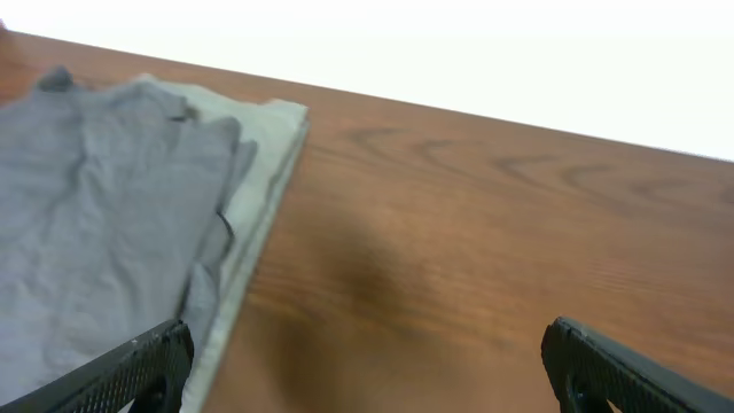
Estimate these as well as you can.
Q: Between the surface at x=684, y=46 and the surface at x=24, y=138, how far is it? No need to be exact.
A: 730 millimetres
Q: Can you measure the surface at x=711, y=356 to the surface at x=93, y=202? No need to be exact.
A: 606 millimetres
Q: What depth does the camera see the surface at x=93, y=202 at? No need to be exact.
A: 337 millimetres
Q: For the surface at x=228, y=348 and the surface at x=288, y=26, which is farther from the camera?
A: the surface at x=288, y=26
